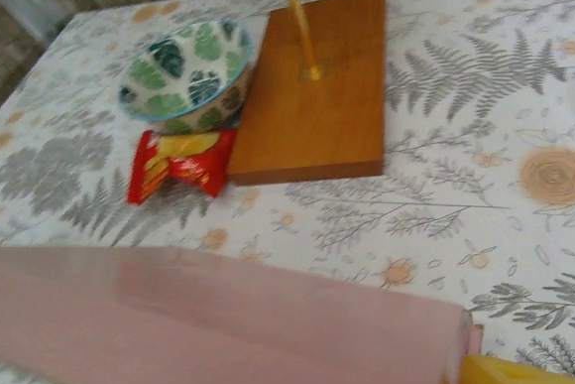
Is 0.7 meters forward too far, in the sense that the gripper's fingertips would go past the leaf-pattern bowl @ (x=185, y=85)?
A: No B: Yes
Answer:
B
Based on the image, should the gripper go left or right to approach the leaf-pattern bowl @ (x=185, y=85)?
A: right B: left
Answer:
B
In this photo, is the gripper on the right or the left side of the pink paper box @ (x=196, y=369)?
A: right B: left
Answer:
A
Seen from the camera, does the pink paper box @ (x=196, y=369) appear farther or closer than the leaf-pattern bowl @ (x=185, y=85)?
A: closer B: farther
Answer:
A
Approaching the pink paper box @ (x=196, y=369): gripper down or up in the image?
A: up B: down
Answer:
A
If the robot picked up the leaf-pattern bowl @ (x=185, y=85), which way would it have to carry it in the image to reach the pink paper box @ (x=196, y=369), down or up?
A: up B: down
Answer:
B
